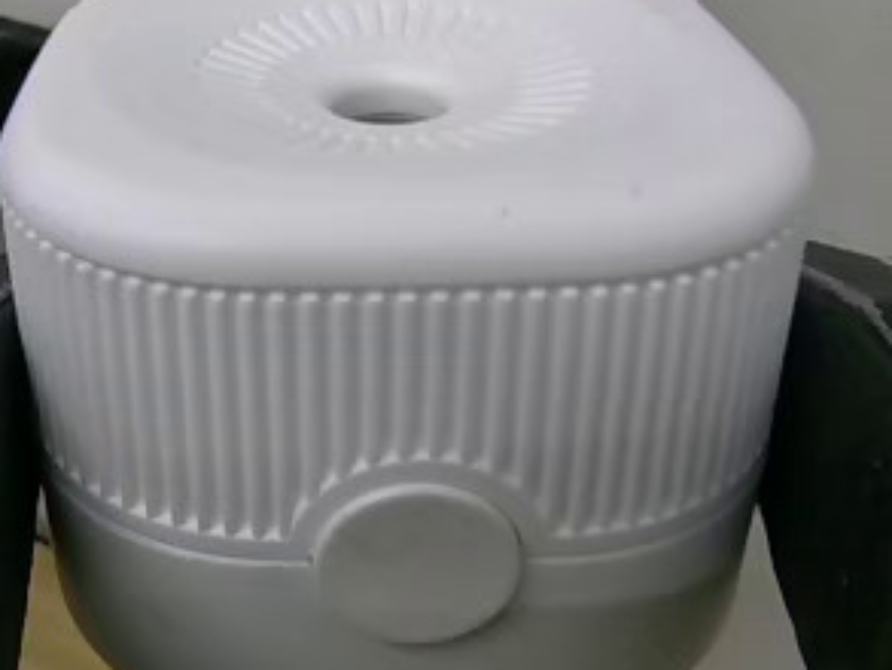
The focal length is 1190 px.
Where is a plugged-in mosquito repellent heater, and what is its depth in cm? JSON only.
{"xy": [409, 248], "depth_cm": 6.7}
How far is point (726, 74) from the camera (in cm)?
8.5
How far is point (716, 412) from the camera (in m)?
0.075
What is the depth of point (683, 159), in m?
0.073
